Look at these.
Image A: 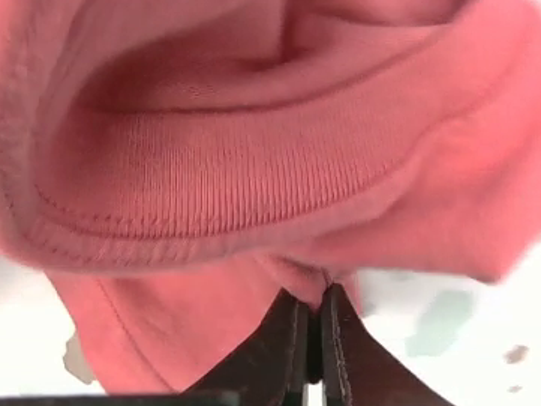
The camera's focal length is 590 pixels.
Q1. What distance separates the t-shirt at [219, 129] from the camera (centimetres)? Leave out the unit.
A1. 12.7

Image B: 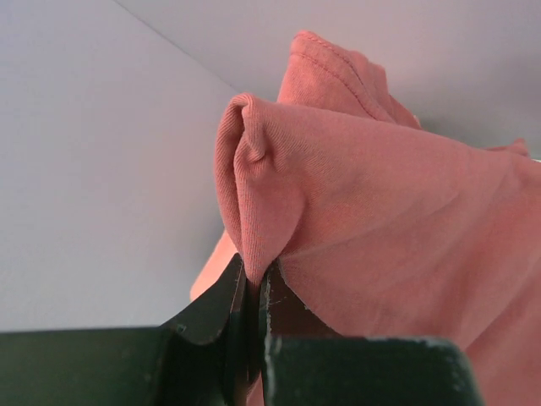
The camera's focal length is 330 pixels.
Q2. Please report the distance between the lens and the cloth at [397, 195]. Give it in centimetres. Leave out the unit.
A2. 13.8

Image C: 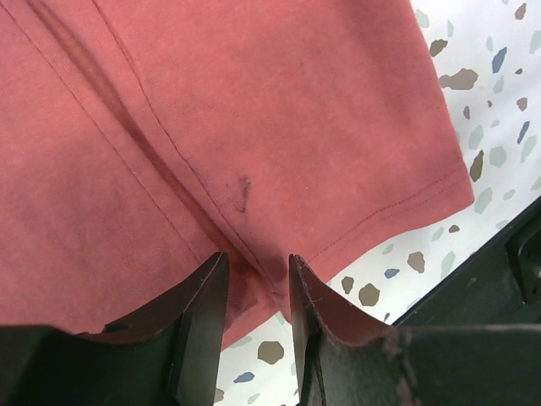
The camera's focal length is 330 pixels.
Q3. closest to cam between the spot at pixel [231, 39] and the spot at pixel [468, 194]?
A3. spot at pixel [231, 39]

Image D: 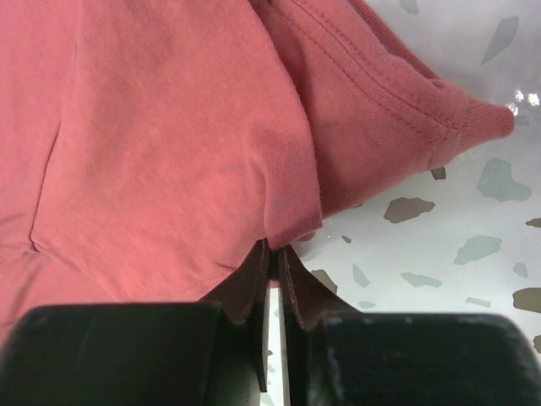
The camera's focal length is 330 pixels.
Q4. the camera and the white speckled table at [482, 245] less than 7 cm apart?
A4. No

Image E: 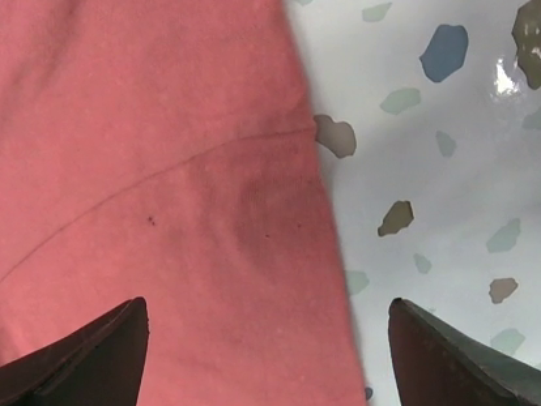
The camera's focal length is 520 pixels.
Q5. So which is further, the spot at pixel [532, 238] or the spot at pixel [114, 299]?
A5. spot at pixel [114, 299]

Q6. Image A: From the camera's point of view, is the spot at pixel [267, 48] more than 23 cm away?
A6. No

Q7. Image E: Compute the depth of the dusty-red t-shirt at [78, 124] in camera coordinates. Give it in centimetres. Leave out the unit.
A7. 18.5

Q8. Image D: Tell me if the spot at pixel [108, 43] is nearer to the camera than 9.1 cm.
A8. No

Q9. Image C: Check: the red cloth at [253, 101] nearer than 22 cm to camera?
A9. Yes

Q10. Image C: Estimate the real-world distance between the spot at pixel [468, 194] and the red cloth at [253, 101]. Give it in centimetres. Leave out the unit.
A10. 12.9

